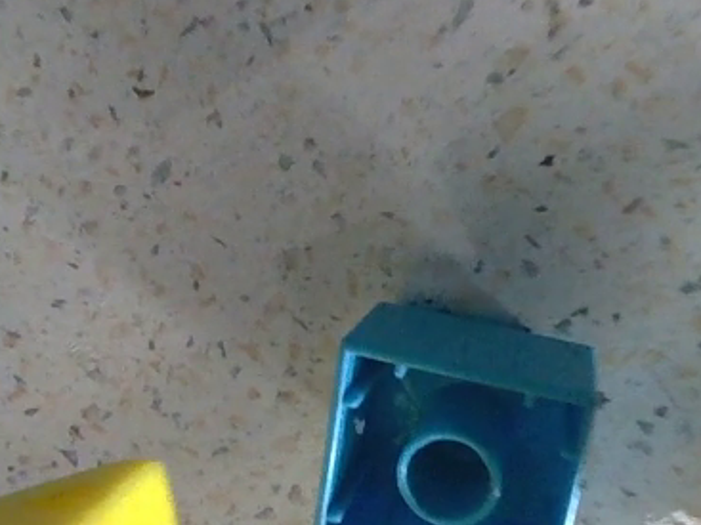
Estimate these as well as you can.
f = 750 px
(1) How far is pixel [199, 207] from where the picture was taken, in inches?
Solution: 4.7 in, roughly.
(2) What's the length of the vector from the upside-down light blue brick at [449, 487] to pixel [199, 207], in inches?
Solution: Roughly 2.2 in.
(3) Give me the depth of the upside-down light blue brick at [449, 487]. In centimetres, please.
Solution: The depth is 10.0 cm.
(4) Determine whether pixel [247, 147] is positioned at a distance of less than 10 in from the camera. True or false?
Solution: True
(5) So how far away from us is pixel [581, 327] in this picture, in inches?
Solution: Roughly 4.2 in from the viewpoint.
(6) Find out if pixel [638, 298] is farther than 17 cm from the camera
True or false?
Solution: False
